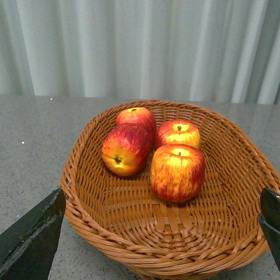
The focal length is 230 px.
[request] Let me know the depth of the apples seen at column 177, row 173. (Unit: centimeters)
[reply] roughly 26cm
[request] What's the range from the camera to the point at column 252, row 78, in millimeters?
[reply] roughly 653mm
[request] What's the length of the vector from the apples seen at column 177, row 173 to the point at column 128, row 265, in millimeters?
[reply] roughly 117mm
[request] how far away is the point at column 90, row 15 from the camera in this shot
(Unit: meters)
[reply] roughly 0.57m
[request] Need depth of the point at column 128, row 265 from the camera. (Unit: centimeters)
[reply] roughly 16cm
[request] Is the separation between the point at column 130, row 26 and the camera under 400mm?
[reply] no
